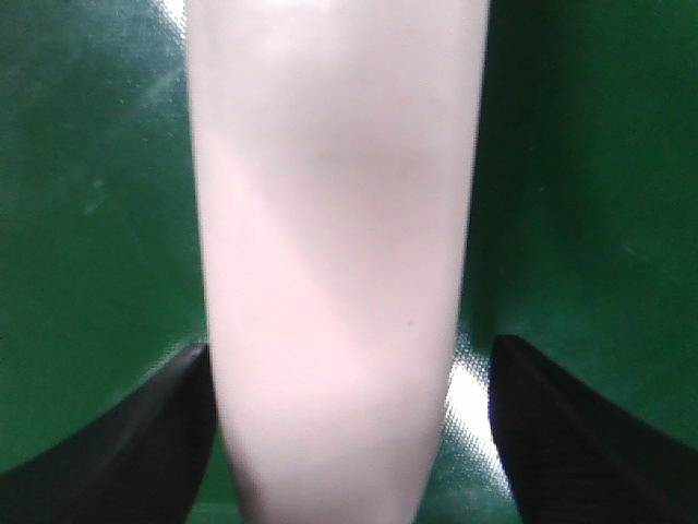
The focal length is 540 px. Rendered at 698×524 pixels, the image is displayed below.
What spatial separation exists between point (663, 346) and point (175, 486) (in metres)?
0.12

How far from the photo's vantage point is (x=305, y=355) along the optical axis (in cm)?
8.8

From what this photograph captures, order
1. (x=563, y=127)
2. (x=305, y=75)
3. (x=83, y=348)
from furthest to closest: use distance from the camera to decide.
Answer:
1. (x=83, y=348)
2. (x=563, y=127)
3. (x=305, y=75)

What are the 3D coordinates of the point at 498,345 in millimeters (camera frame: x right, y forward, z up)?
(31, 114, -21)

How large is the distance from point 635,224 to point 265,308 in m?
0.10

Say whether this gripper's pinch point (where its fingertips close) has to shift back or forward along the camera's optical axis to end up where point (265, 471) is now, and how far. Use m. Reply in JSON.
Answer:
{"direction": "back", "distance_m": 0.024}

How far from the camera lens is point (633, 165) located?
12.8 centimetres

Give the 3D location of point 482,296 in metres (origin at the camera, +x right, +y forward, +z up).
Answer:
(0.035, 0.142, -0.014)

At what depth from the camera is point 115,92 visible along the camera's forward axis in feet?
0.44

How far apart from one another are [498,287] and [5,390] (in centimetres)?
15.0

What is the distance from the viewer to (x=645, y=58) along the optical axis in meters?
0.12

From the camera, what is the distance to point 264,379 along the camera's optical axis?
91 mm

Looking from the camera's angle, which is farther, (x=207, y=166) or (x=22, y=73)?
(x=22, y=73)

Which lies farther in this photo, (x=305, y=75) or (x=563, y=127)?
(x=563, y=127)

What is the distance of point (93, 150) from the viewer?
5.52 inches

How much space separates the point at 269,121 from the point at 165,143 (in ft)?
0.23

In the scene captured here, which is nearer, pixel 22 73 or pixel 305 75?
pixel 305 75

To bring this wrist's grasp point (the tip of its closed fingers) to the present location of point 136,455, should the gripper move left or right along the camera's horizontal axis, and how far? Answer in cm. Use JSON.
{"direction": "left", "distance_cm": 3.1}

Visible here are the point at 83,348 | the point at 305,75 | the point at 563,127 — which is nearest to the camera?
the point at 305,75

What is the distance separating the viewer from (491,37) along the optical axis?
0.12 metres

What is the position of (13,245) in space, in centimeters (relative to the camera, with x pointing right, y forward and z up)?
(-9.3, 15.1, 0.0)

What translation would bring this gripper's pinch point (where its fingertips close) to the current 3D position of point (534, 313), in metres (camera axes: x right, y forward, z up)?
(0.048, 0.021, 0.012)

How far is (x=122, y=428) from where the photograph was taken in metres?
0.08

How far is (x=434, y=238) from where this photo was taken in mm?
88

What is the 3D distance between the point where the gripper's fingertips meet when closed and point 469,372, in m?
0.04

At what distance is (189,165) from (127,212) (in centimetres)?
2.2
